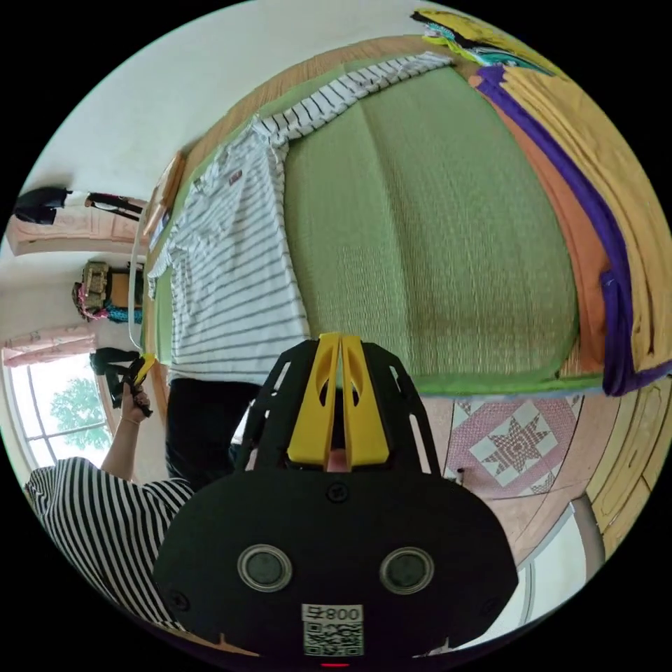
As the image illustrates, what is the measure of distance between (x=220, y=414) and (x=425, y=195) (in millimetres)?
619

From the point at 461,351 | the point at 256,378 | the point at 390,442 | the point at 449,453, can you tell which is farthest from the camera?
the point at 449,453

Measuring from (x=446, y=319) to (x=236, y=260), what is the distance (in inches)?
15.00

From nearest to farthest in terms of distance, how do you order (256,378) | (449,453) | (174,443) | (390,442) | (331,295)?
(390,442) → (331,295) → (256,378) → (174,443) → (449,453)

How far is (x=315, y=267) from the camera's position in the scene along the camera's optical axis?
0.252 metres

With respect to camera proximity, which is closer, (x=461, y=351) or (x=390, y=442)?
(x=390, y=442)

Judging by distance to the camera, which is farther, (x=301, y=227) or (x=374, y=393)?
(x=301, y=227)

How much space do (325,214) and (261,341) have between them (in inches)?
8.62

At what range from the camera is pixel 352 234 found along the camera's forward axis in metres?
0.223

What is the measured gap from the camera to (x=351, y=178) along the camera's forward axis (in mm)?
228

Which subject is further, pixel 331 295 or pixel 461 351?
pixel 331 295

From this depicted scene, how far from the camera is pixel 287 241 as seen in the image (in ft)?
0.917

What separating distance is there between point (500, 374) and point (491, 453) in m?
0.736

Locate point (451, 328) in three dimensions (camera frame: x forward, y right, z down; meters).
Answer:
(0.178, 0.111, -0.013)

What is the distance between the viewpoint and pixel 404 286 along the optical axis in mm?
195

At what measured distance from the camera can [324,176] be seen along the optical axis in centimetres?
24.8

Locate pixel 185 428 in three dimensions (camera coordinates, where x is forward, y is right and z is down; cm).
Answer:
(42.8, -44.3, 24.6)

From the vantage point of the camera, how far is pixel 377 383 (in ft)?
0.275

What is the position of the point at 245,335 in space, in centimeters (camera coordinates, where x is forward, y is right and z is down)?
(33.2, -17.1, -1.1)

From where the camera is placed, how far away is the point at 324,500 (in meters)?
0.043

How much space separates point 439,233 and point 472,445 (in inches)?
31.63

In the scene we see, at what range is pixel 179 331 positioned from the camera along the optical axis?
51.0 centimetres

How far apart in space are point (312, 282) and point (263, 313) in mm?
105
